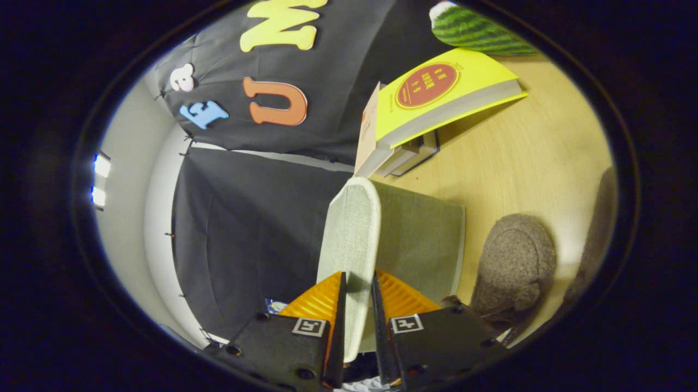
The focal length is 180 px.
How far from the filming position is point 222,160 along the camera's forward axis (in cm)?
100.5

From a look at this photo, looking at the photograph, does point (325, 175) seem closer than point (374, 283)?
No

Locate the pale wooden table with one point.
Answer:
(518, 163)

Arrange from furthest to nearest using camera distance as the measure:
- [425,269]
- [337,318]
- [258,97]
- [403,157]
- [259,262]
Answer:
1. [259,262]
2. [258,97]
3. [403,157]
4. [425,269]
5. [337,318]

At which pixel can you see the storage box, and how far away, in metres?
[422,239], 0.165 metres

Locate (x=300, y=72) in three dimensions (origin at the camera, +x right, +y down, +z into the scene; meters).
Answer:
(-0.180, -0.482, 0.411)

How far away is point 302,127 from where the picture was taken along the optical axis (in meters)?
0.753

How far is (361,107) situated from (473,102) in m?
0.485

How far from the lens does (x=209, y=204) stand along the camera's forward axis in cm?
98.7

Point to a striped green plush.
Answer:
(474, 29)

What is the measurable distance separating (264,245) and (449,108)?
49.04 inches

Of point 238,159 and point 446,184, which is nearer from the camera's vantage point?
point 446,184

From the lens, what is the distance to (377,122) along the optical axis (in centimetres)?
31.6

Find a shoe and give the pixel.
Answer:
(512,267)

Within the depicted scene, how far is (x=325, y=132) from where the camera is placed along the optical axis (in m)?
0.767

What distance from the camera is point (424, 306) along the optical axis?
7.3 centimetres

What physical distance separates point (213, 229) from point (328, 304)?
1.398 m

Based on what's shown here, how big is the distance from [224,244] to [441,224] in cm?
138.2

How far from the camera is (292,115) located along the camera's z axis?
2.190ft

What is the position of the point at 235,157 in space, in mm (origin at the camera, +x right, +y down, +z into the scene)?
(-849, -334, 1020)

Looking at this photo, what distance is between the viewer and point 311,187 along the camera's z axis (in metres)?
1.069
